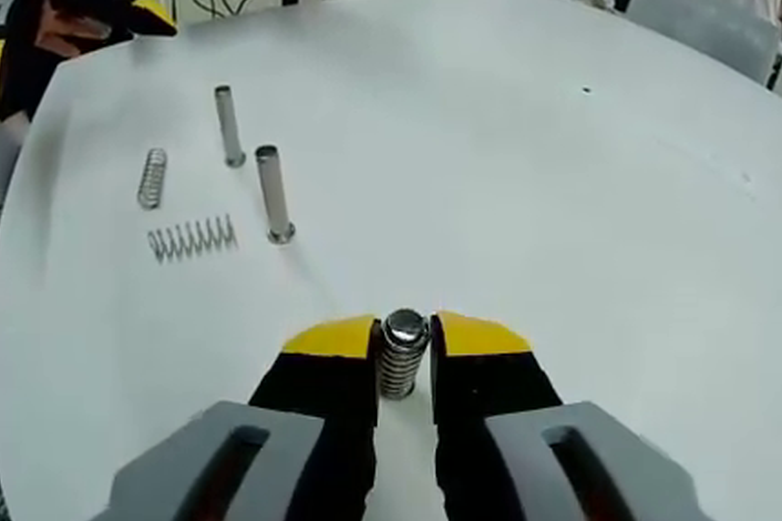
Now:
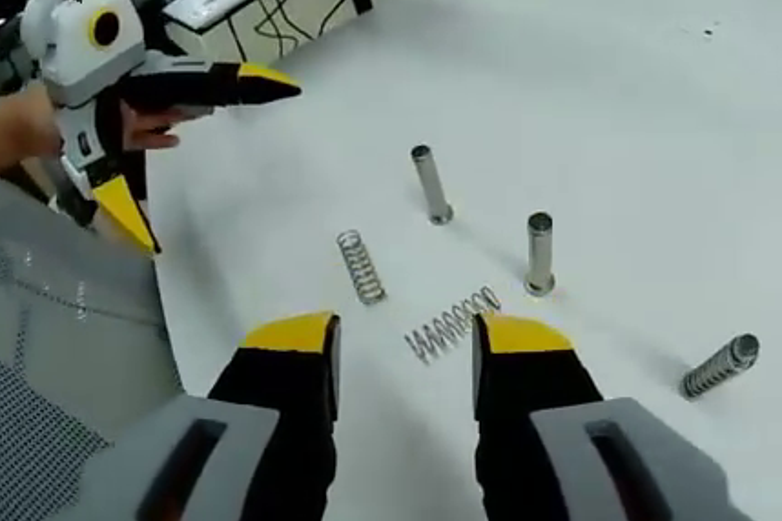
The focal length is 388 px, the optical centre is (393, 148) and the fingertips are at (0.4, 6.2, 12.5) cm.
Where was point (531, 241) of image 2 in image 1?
[258, 171]
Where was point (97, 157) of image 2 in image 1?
out of view
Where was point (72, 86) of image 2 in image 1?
out of view
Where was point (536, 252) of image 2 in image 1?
[266, 188]
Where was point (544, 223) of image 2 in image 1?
[270, 154]
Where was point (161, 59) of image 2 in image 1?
out of view
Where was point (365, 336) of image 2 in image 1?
[129, 230]
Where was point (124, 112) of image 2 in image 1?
[45, 10]
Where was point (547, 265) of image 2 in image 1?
[281, 208]
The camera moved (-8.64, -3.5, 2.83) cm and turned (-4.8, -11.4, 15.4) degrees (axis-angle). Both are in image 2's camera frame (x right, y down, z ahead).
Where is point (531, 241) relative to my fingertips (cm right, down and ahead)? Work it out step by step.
Same point in image 1: (258, 171)
Lens distortion: too large to triangulate
Depth by eye: about 16.2 cm
Right of the camera: about 6.1 cm
Down from the camera: about 4.1 cm
Offset = (right, down, depth) - fingertips = (6.1, 4.1, 16.2) - (0.4, 6.2, 12.5) = (5.7, -2.1, 3.7) cm
Between the fingers? no
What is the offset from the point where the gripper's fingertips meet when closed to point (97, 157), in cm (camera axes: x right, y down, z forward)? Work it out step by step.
Same point in image 1: out of view, so can't triangulate
Depth by eye: about 17.5 cm
Right of the camera: about -17.0 cm
Down from the camera: about 0.5 cm
Offset = (right, down, depth) - fingertips = (-17.0, 0.5, 17.5) - (0.4, 6.2, 12.5) = (-17.4, -5.7, 5.0) cm
Between the fingers? no
